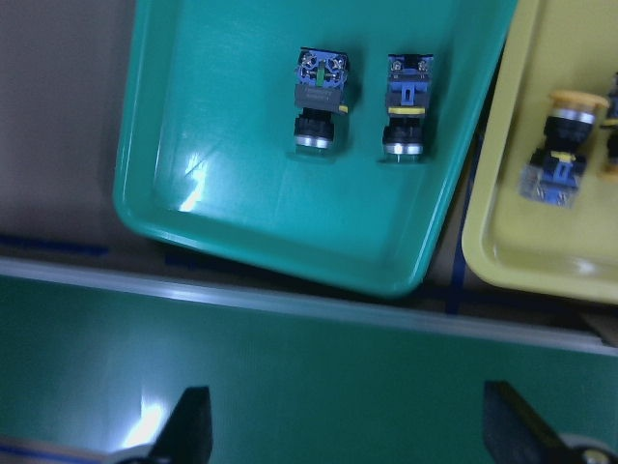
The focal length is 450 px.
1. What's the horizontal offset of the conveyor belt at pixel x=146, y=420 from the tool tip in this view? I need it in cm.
Left: 14.2 cm.
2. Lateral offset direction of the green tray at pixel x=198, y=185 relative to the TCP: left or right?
Left.
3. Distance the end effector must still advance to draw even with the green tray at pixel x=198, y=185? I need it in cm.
21.8 cm.
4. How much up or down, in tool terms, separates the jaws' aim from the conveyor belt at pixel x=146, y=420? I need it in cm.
Down: 11.1 cm.
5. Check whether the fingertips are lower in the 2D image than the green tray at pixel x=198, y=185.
Yes.
